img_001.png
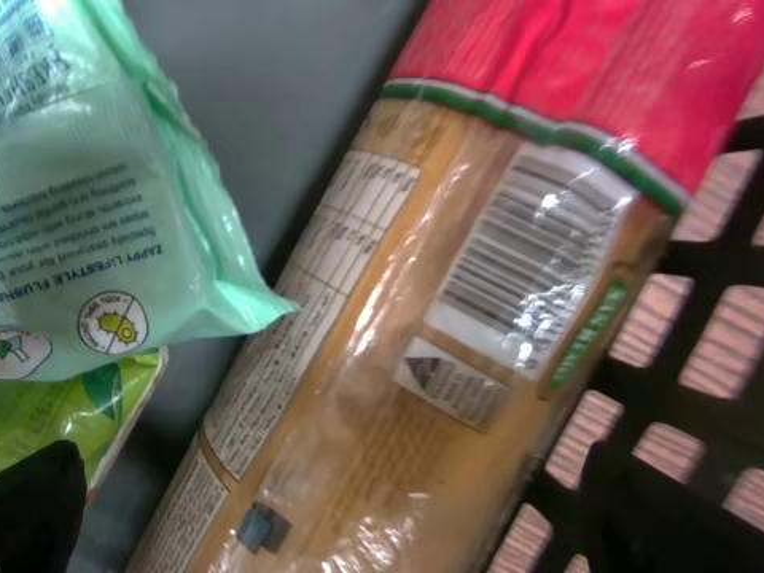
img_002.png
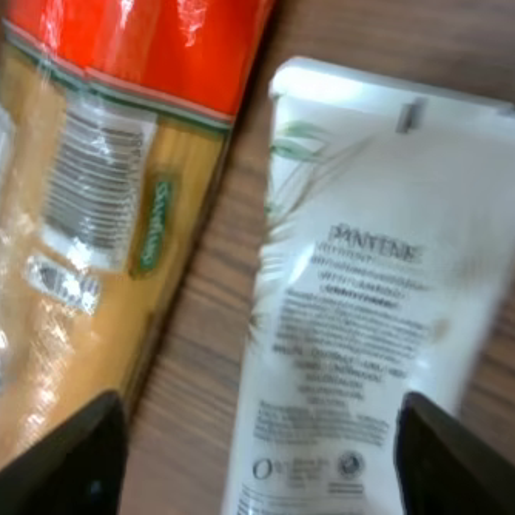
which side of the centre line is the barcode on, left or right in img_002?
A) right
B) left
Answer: B)
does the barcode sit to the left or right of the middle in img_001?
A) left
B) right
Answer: B)
